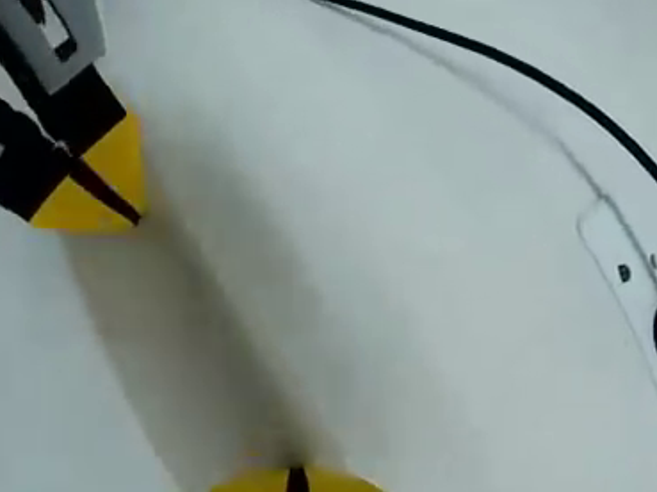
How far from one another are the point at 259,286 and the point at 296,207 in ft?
0.129

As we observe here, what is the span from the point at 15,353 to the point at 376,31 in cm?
28.4

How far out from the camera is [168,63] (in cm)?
20.2

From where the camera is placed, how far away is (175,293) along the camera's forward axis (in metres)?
0.157

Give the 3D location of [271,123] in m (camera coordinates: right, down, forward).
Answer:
(-0.028, -0.063, 0.185)

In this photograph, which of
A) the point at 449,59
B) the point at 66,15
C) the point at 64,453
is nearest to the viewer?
the point at 66,15

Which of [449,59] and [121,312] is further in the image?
[449,59]

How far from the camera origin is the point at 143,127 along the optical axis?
186 mm

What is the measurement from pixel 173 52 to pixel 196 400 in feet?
0.678

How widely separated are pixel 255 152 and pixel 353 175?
4.9cm

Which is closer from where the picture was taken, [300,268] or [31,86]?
[31,86]

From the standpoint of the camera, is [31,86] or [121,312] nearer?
[31,86]

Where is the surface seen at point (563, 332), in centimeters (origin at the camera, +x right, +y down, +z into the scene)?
(11.5, 3.7, 15.4)

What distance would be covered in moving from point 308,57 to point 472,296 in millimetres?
156

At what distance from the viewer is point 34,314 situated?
0.152 meters

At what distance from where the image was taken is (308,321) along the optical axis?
154 mm

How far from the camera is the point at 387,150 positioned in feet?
0.592

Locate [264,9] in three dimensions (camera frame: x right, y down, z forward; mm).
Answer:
(-38, -163, 217)

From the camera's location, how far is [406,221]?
16.9 centimetres

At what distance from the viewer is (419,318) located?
15.5 centimetres

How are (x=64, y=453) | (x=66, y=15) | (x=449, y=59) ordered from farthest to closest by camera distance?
(x=449, y=59)
(x=64, y=453)
(x=66, y=15)

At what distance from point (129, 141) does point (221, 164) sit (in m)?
0.072

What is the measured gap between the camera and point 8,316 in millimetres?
151
